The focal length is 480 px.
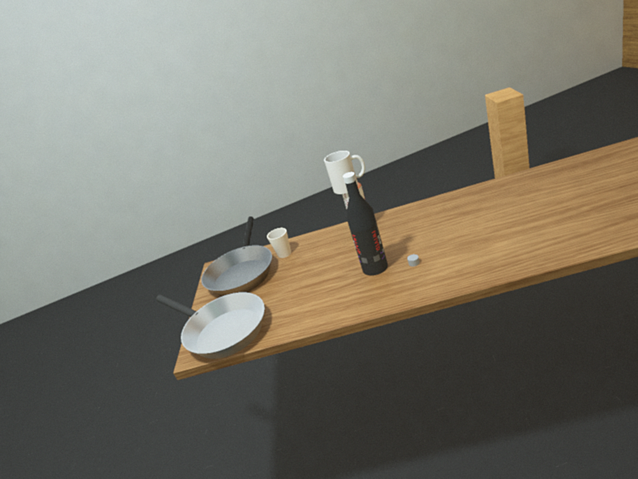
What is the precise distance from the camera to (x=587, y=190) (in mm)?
1405

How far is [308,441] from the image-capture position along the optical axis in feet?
6.115

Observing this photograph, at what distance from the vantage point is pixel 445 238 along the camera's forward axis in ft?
4.628

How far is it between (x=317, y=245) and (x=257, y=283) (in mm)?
248

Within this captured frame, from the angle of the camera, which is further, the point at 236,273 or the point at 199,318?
the point at 236,273

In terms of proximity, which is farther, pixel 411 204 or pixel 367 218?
pixel 411 204

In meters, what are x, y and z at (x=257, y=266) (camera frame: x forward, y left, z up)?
(1.587, 0.205, -0.088)

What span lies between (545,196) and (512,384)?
30.46 inches

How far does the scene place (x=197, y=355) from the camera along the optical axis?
1.286 metres

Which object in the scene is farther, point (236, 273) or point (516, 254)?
point (236, 273)

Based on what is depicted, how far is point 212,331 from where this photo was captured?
135.1cm

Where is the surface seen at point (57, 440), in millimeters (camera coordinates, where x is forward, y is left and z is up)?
(2288, 1250, -957)

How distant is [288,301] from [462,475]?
845mm

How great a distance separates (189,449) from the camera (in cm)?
200.6

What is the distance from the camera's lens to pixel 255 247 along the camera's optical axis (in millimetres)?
1622

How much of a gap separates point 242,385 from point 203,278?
881mm

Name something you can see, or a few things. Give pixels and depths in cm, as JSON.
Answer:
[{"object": "cup", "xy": [280, 242], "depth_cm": 155.3}, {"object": "pan", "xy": [220, 324], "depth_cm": 136.9}, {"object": "mug", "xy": [341, 168], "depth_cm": 145.8}]

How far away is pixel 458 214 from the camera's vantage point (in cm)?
150.1
